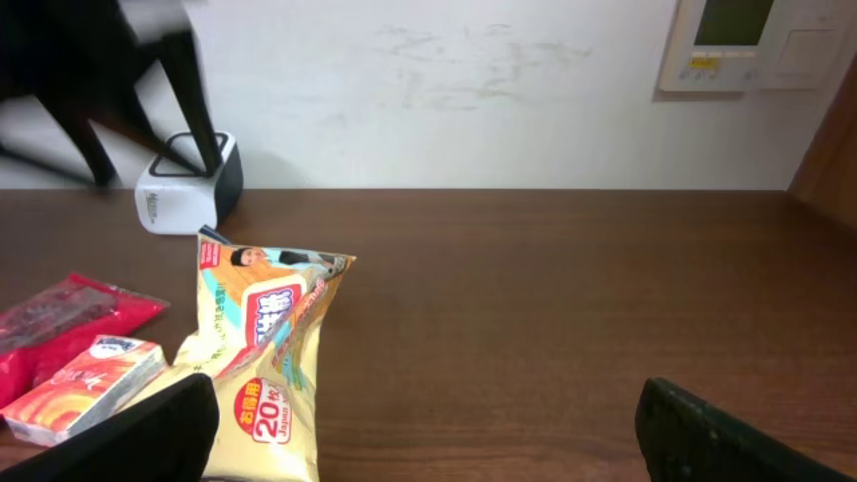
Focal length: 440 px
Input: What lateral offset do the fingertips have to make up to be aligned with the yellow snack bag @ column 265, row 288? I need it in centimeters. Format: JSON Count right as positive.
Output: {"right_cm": -12.4}
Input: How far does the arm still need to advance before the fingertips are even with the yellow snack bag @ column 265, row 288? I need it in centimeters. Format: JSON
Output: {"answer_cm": 21.6}
